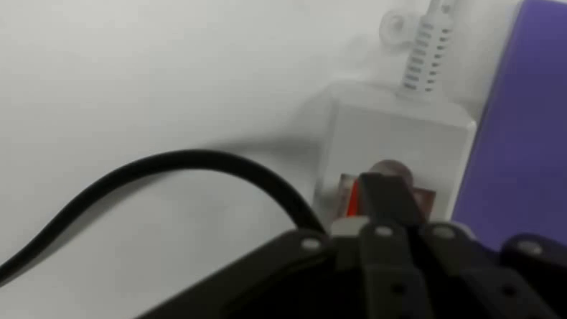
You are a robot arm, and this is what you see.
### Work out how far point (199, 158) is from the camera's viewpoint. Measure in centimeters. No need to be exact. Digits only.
22

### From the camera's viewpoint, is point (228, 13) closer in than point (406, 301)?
no

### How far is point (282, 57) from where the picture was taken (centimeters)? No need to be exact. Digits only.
21

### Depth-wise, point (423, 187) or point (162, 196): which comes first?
point (423, 187)

